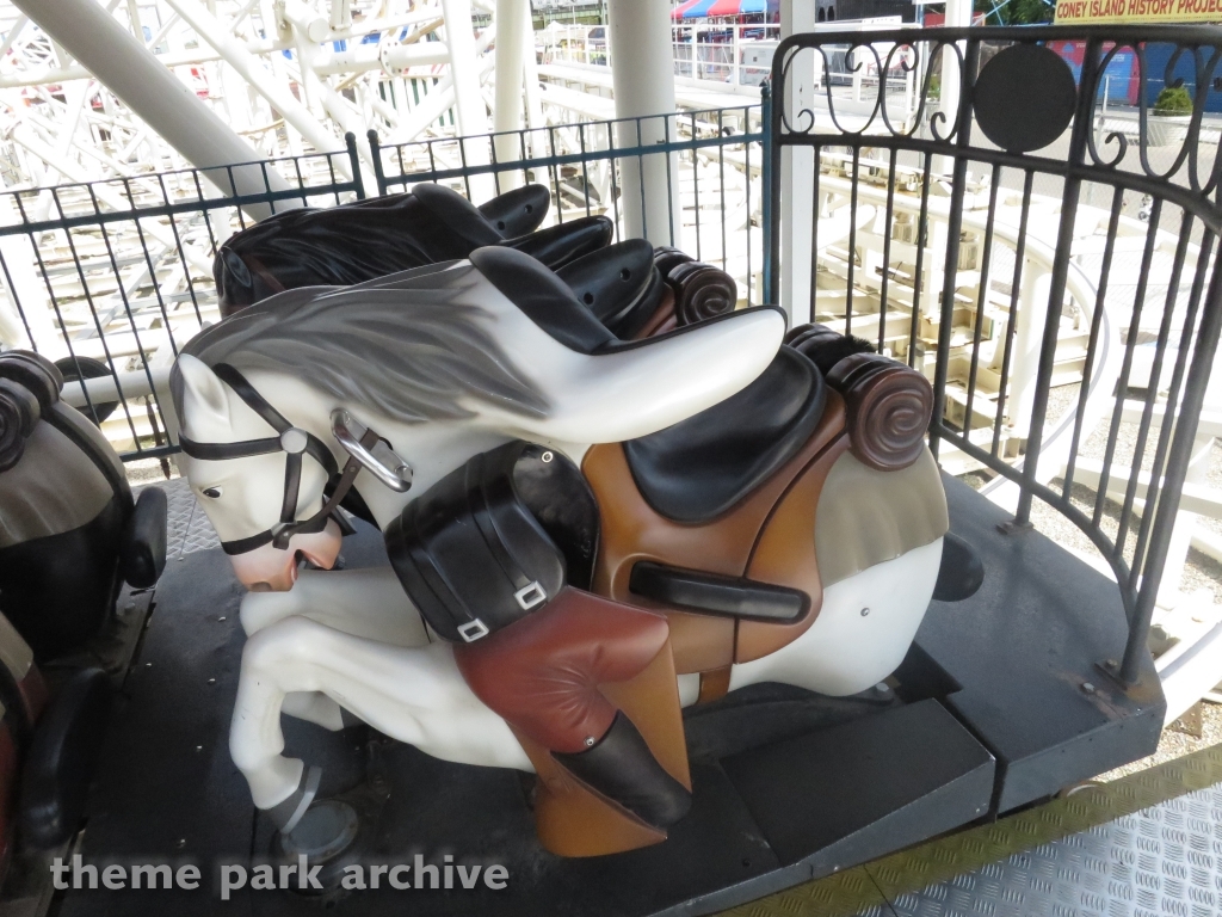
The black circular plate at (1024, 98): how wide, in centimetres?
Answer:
25.3 centimetres
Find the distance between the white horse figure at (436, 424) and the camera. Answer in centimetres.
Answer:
207.8 centimetres
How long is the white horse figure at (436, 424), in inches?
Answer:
53.2 inches
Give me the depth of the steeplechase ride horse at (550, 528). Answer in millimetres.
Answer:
2150 millimetres
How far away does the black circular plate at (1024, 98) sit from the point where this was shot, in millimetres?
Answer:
2868 millimetres
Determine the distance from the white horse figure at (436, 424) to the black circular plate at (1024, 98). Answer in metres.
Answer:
1.769 metres
